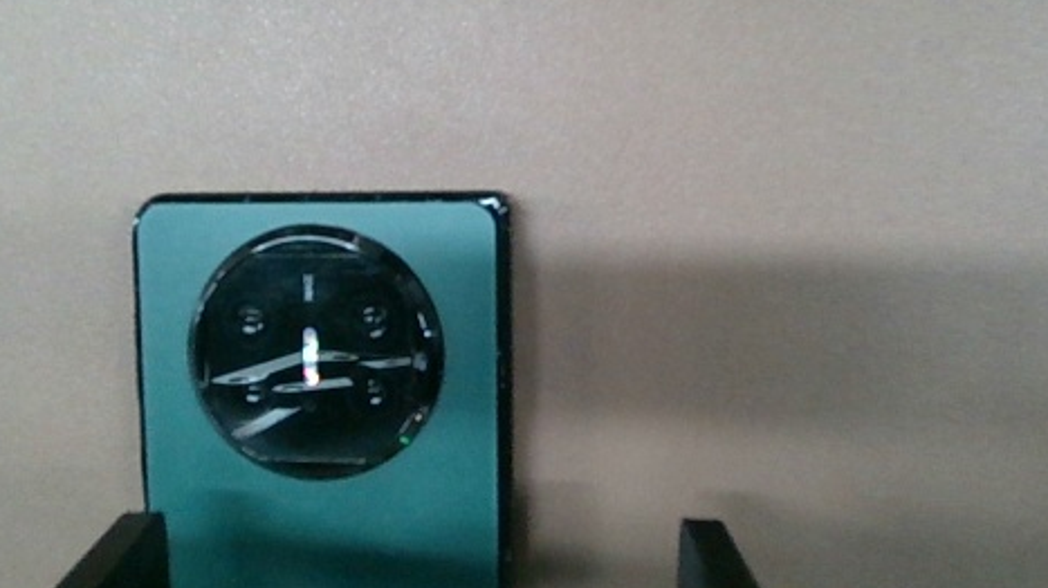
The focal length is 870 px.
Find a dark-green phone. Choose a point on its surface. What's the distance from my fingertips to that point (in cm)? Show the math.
Where the fingertips would meet: at (431, 539), depth: about 16.4 cm
Dark-green phone: at (326, 467), depth: about 16.2 cm
Forward = object depth - fingertip depth = 16.2 - 16.4 = -0.2 cm
Right of the fingertips: about -1.9 cm
Down from the fingertips: about -1.4 cm
Distance = sqrt(forward^2 + right^2 + down^2) = sqrt((-0.2)^2 + (-1.9)^2 + (-1.4)^2) = 2.4 cm
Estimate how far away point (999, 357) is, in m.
0.164
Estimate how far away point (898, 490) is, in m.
0.166
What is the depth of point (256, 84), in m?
0.171
